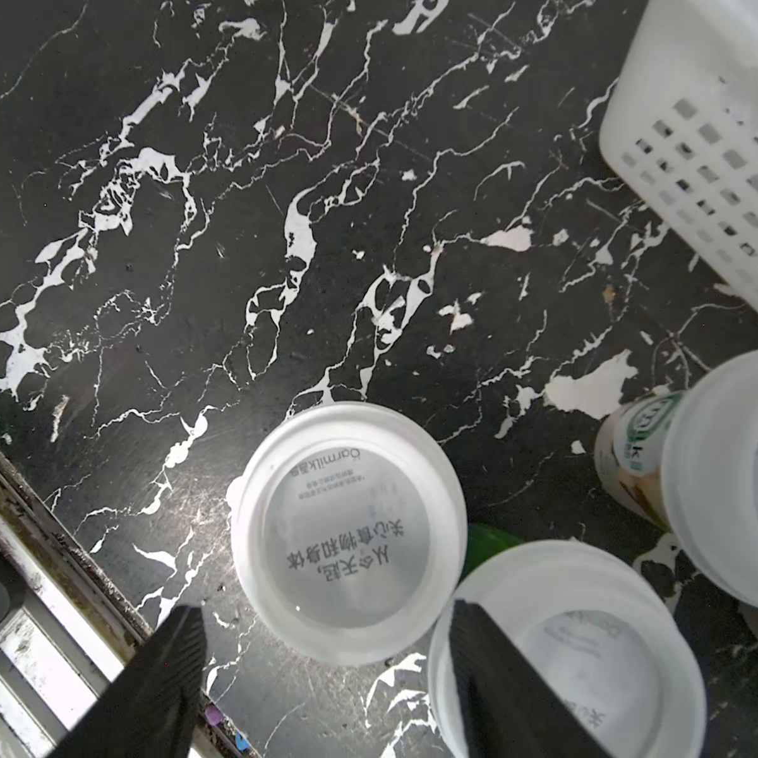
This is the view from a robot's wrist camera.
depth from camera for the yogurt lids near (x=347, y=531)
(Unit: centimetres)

13.1 centimetres, roughly.

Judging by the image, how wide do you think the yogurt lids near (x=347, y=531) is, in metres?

About 0.070 metres across.

